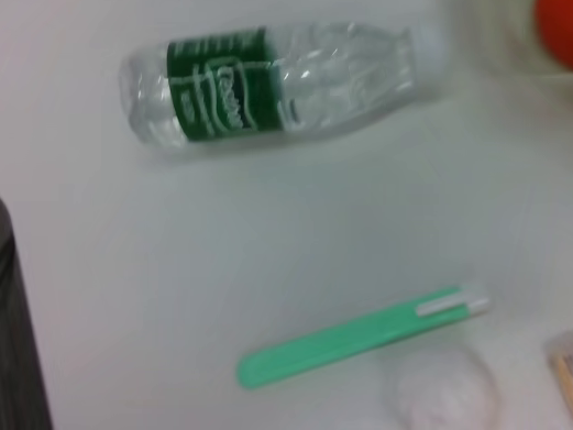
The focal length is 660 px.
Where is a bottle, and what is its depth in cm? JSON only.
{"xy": [295, 78], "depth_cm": 35.6}
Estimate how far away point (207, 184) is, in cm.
37.7
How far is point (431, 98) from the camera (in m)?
0.389
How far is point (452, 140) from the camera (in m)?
0.374
